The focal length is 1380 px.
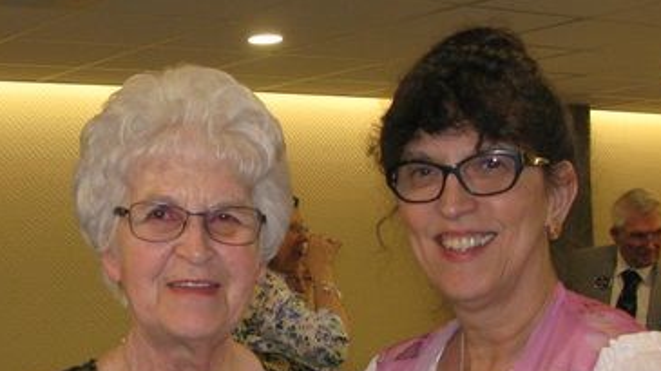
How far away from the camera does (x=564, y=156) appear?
2.19 m

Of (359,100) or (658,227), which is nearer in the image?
(658,227)

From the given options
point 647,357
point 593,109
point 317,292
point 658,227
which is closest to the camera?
point 647,357

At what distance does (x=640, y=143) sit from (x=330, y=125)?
337 centimetres

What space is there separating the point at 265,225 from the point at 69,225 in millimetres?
8465

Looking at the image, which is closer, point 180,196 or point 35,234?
point 180,196

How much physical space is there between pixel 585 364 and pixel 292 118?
9737 millimetres

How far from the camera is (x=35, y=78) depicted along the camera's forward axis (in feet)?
32.7

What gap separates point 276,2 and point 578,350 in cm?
532

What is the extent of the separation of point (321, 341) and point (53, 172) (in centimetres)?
624

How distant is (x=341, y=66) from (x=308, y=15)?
2.07 m

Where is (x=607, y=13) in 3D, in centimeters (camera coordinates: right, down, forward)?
(153, -95, 785)

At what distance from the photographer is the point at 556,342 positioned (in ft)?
6.86

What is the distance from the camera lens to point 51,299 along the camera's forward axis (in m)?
10.6

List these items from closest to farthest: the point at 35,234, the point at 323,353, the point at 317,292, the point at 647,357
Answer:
the point at 647,357 < the point at 323,353 < the point at 317,292 < the point at 35,234

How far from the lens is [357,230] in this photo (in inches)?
476

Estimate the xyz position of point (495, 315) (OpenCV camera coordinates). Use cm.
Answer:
(26, 21, 220)

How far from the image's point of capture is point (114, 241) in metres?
2.27

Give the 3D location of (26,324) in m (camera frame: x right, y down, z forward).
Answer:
(-2.33, 1.07, 10.44)

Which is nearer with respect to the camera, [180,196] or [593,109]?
[180,196]

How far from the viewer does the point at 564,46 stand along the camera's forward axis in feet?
29.4

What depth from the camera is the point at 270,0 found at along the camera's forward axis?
7128mm

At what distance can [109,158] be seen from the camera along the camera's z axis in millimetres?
2241
